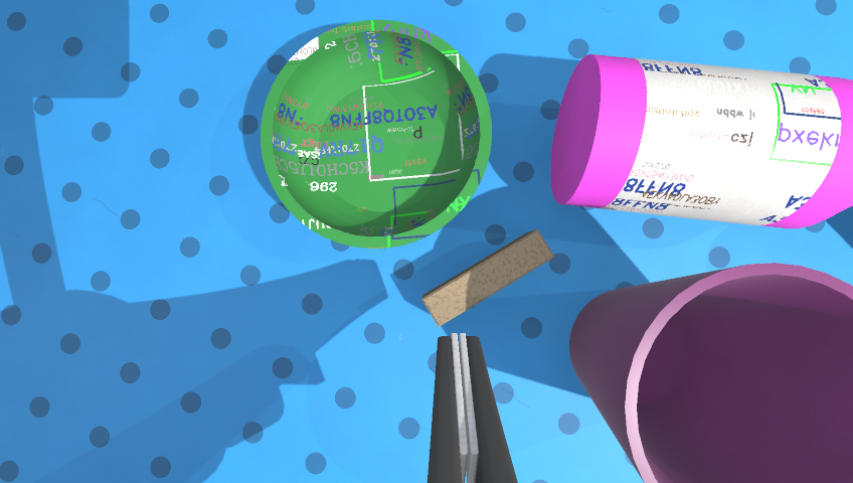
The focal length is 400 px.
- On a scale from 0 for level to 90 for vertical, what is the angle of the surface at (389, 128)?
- 0 deg
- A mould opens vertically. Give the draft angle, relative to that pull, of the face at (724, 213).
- 14 deg
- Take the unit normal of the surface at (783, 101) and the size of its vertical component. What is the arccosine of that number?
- 16 deg
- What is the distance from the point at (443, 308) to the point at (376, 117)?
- 9.4 centimeters
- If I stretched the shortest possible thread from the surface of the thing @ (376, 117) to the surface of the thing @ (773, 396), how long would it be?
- 6.6 centimeters
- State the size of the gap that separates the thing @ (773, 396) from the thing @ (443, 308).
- 2.6 centimeters
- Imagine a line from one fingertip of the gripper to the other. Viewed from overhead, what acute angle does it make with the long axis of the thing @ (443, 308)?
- 31 deg
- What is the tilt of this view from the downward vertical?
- 4 deg
